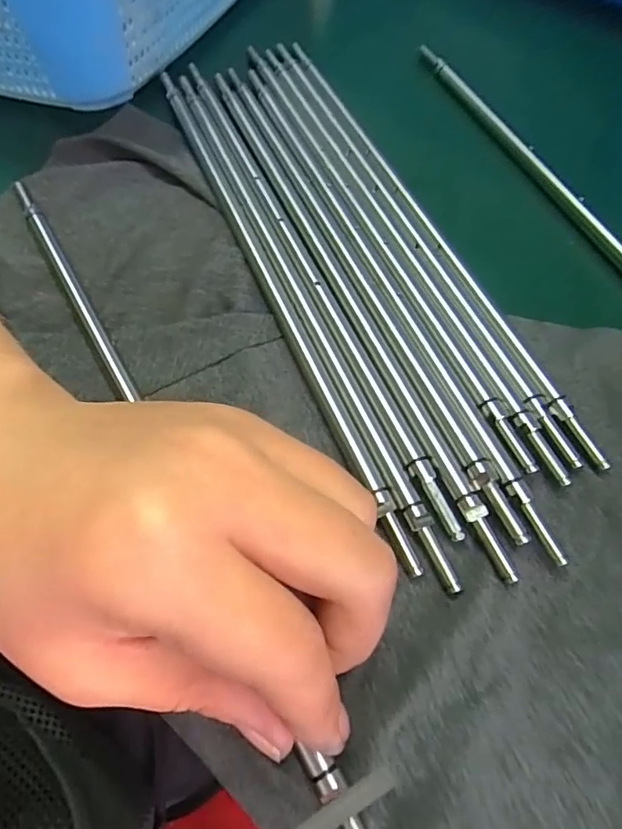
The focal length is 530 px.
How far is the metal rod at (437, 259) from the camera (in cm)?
22.9
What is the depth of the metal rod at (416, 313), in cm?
21.5
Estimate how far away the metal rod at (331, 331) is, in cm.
21.1
